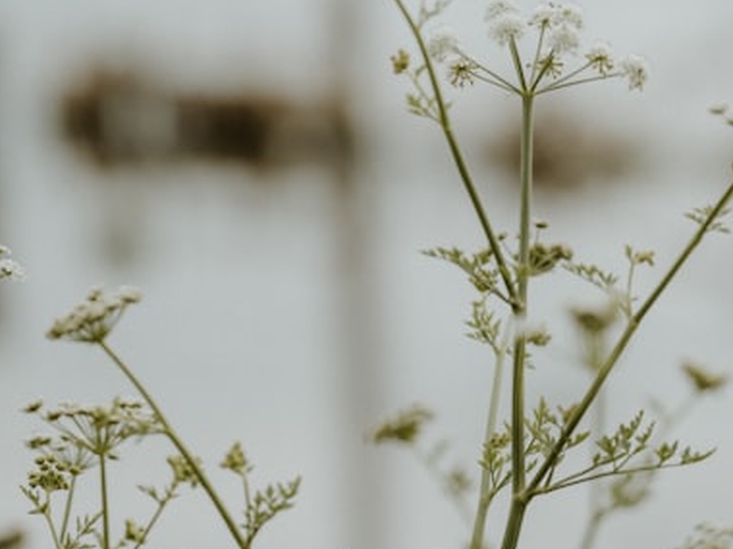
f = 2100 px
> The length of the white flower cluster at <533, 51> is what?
7 centimeters
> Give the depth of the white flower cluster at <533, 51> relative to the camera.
65 centimeters
